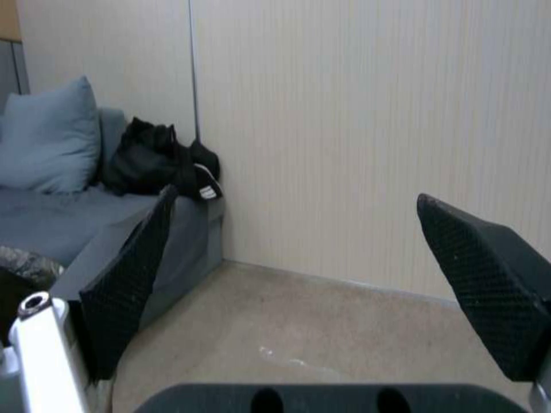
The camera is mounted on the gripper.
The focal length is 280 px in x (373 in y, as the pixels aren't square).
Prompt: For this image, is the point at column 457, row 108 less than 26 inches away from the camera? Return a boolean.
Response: False

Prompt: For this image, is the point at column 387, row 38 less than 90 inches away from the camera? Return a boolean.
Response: True

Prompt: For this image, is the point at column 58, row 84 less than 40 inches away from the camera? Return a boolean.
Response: False

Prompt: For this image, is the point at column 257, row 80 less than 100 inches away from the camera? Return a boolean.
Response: True

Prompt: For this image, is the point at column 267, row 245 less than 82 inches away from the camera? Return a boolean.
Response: True

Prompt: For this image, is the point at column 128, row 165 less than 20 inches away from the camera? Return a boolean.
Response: False

